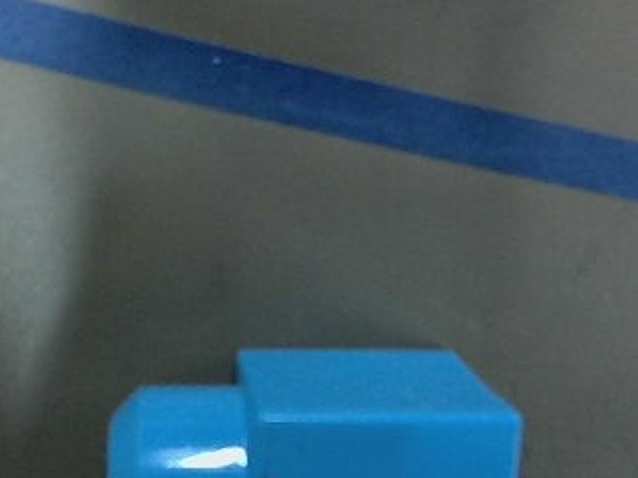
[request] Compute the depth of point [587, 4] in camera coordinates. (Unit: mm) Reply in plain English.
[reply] The camera is separated from point [587, 4] by 154 millimeters.
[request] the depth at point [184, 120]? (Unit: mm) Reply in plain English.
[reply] Point [184, 120] appears at a camera distance of 145 millimeters.
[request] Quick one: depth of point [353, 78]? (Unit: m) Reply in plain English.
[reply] Along the camera's viewing axis, point [353, 78] is 0.148 meters out.
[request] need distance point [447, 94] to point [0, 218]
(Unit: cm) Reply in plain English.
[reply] The Euclidean distance from point [447, 94] to point [0, 218] measures 7.4 centimeters.
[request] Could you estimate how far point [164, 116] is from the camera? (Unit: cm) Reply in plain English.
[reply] From the lens, point [164, 116] is about 14.4 centimeters away.
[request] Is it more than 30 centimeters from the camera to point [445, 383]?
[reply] no
